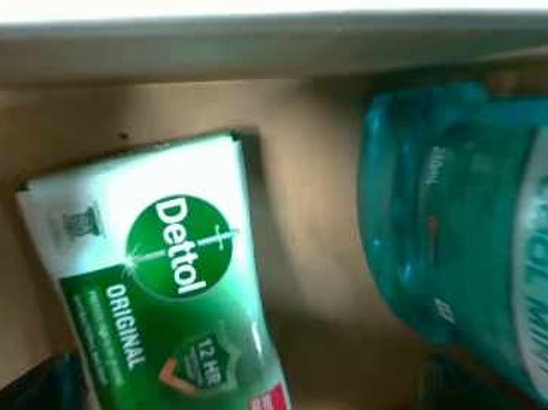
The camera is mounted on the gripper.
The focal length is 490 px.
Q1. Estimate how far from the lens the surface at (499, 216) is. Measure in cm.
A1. 10.4 centimeters

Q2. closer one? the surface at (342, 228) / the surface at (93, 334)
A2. the surface at (93, 334)

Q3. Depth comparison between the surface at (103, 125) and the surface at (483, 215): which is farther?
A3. the surface at (103, 125)

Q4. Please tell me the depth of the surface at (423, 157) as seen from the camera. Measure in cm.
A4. 13.0 centimeters

